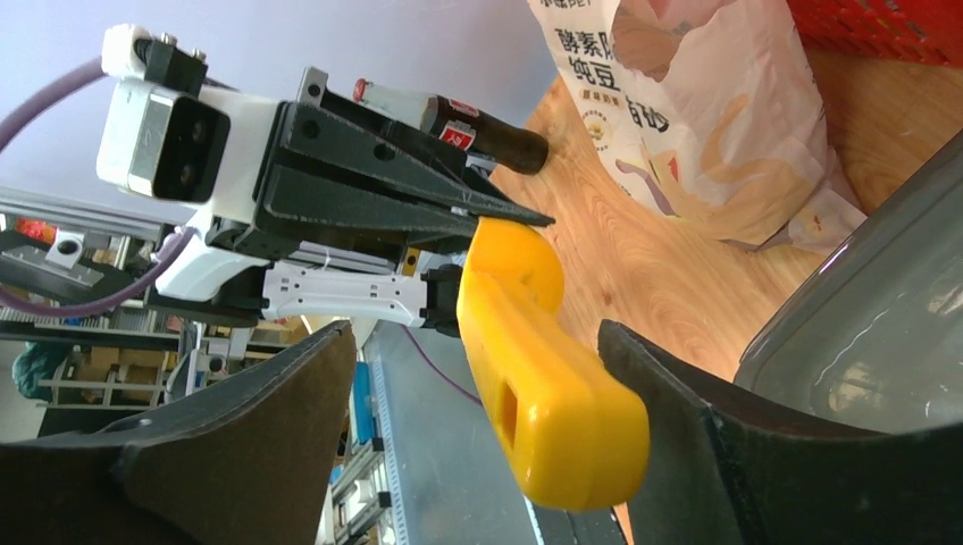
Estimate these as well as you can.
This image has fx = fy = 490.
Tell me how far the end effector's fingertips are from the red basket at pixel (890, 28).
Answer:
35 centimeters.
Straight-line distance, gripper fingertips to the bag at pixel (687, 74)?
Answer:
23 centimeters.
